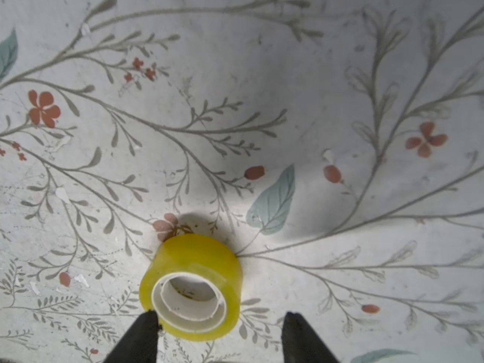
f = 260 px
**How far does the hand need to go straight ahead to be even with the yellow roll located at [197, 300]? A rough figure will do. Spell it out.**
four centimetres

